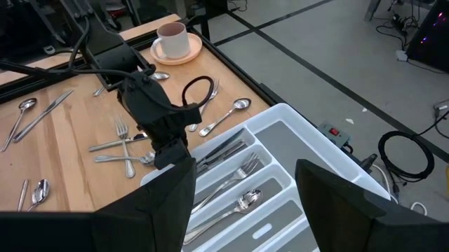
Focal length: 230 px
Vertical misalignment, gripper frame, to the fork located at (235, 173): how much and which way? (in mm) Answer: 216 millimetres down
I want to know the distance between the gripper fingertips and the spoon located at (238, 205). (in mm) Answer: 364 millimetres
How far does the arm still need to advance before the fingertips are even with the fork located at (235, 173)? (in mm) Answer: 334 millimetres
